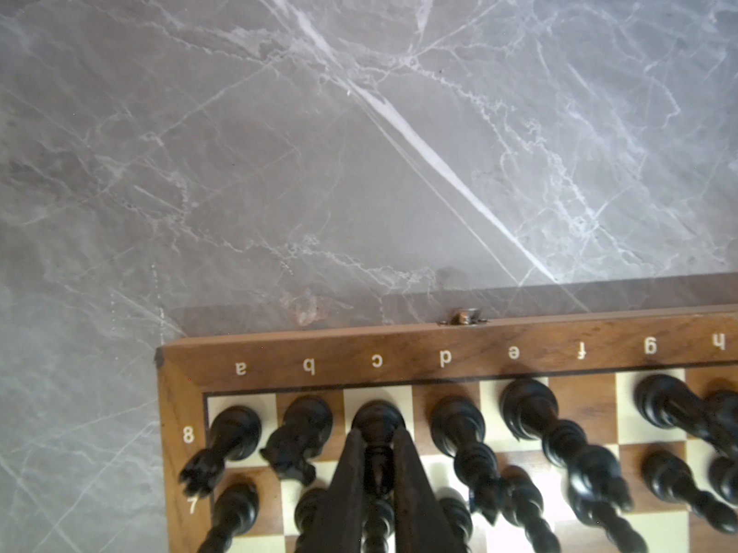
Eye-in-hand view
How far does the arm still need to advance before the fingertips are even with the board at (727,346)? about 2.9 cm
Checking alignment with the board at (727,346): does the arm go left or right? right
